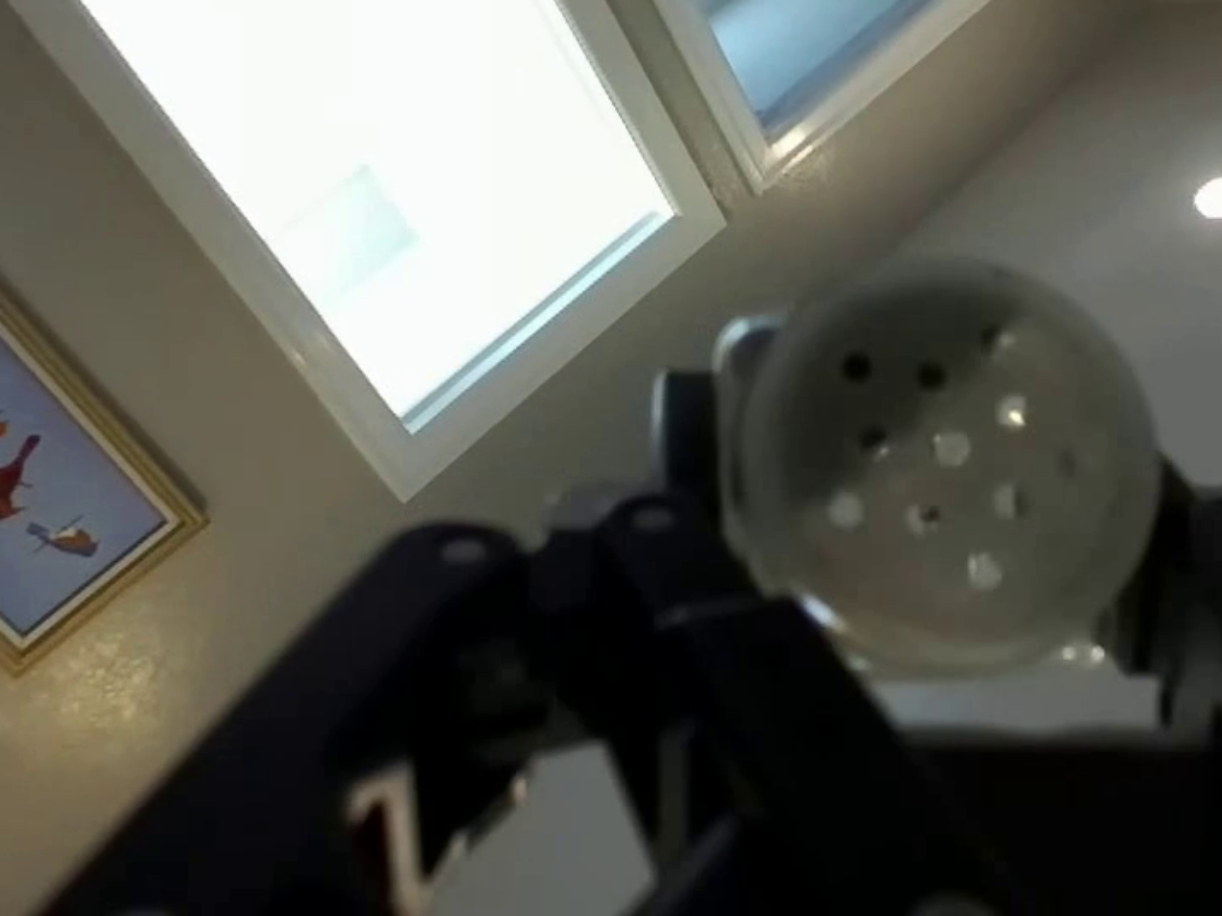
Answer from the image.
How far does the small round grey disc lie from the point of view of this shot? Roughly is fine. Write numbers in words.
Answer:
One hundred thirty-seven millimetres
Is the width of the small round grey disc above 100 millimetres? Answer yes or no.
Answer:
No
